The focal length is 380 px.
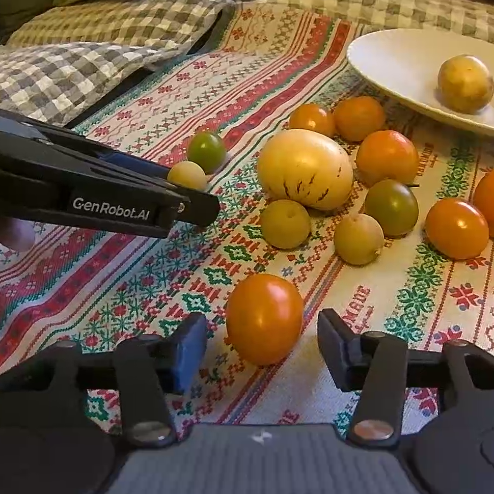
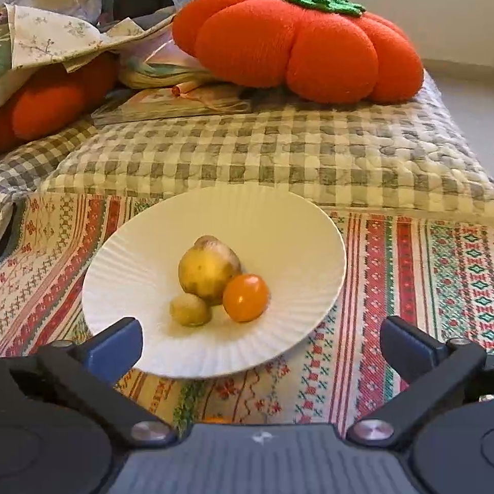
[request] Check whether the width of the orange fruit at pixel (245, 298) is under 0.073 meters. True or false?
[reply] true
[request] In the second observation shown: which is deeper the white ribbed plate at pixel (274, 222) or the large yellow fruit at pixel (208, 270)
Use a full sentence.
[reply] Given the white ribbed plate at pixel (274, 222) and the large yellow fruit at pixel (208, 270), the farther one from the lens is the white ribbed plate.
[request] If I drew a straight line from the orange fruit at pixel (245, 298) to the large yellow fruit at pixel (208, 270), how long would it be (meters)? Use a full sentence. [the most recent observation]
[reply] Going straight from the orange fruit at pixel (245, 298) to the large yellow fruit at pixel (208, 270) covers 0.039 meters.
